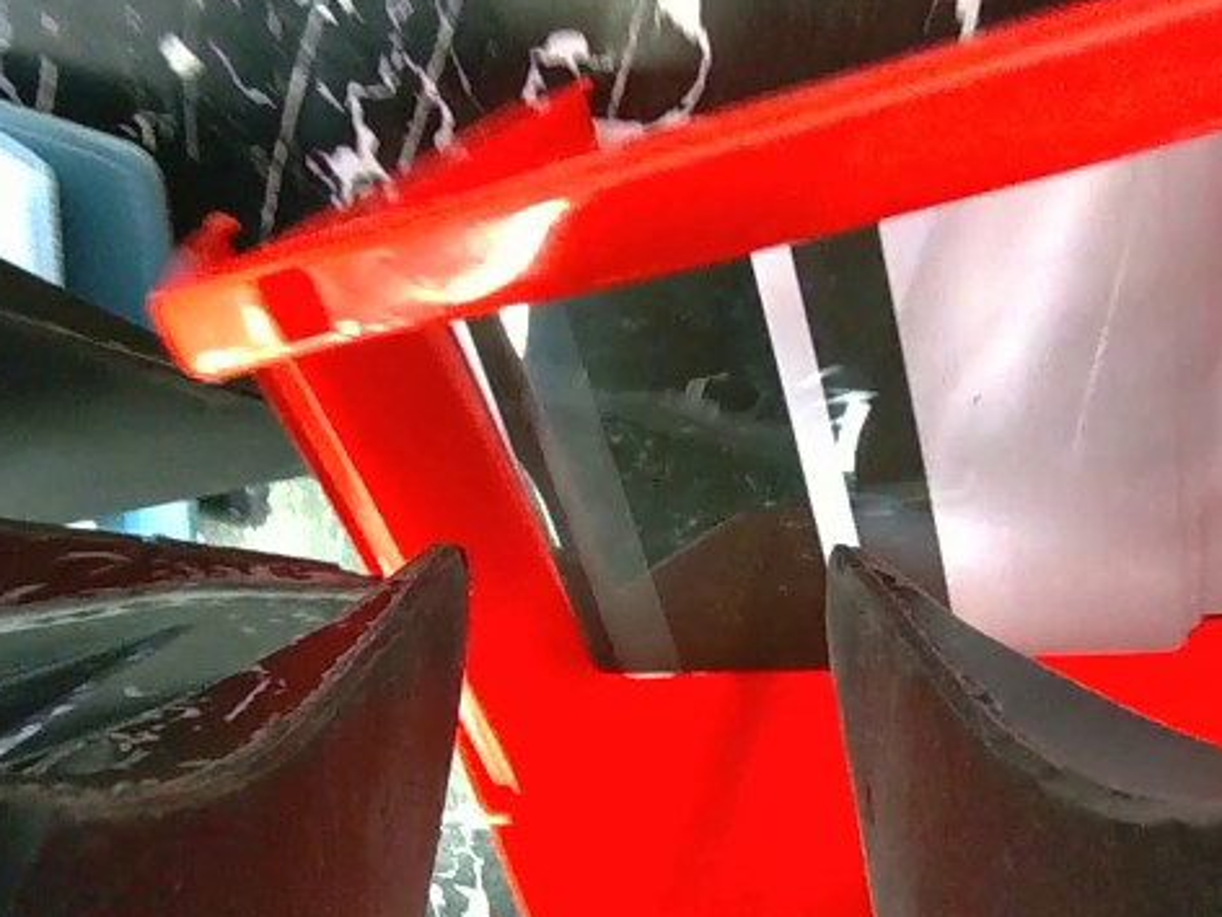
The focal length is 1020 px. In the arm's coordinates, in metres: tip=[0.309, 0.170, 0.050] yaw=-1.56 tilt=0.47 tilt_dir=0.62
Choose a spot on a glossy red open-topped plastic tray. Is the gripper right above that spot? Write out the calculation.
Glossy red open-topped plastic tray: at (679, 843)
Going straight down, the gripper lands at: (714, 449)
Error right in the picture ≈ 0.003 m
Error up in the picture ≈ -0.059 m
Picture right, in the arm's axes = (cos(yaw), sin(yaw)) = (cos(-1.56), sin(-1.56)) = (0.011, -1.000)
Picture up, in the arm's axes = (-sin(yaw), cos(yaw)) = (1.000, 0.011)
Move = error right × picture right + error up × picture up = 0.003 × (0.011, -1.000) + (-0.059) × (1.000, 0.011) = (-0.059, -0.004) m
Target = tip + move = (0.309, 0.170) + (-0.059, -0.004) = (0.250, 0.166) m
Distance to move = √((-0.059)² + (-0.004)²) = 0.059 m
Lined up (within 0.02 m)? 0.059 ≥ 0.02, so no
